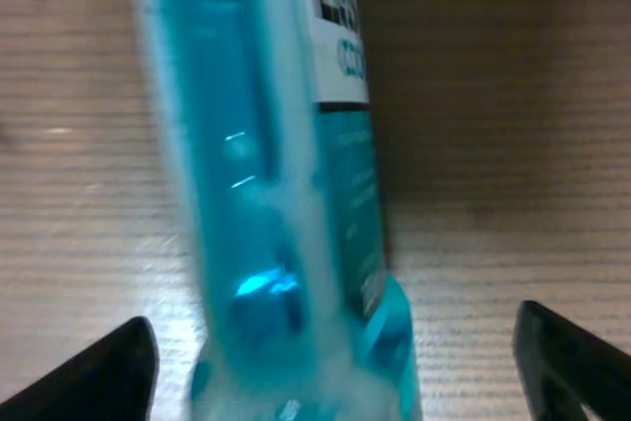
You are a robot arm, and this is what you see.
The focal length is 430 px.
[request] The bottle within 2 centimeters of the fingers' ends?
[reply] No
